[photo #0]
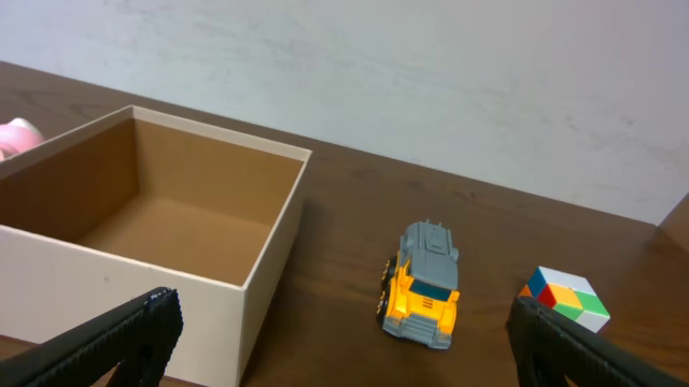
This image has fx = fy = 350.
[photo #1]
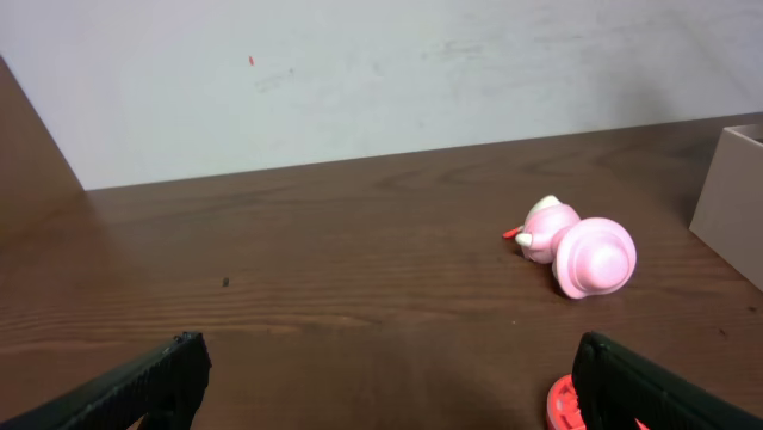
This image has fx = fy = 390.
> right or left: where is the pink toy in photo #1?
Right.
